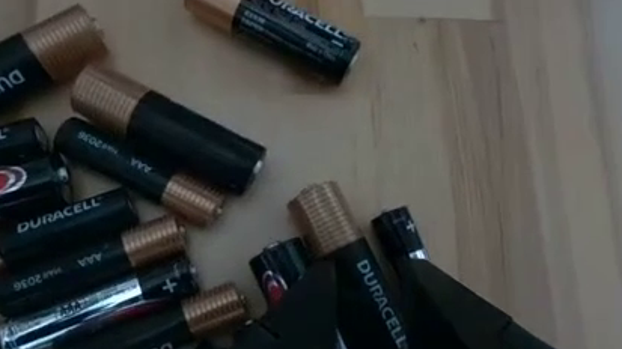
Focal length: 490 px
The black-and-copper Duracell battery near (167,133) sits 118 millimeters from the camera.
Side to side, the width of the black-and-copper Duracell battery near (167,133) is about 14 millimeters.
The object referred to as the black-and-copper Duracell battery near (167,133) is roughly 49 millimeters long.
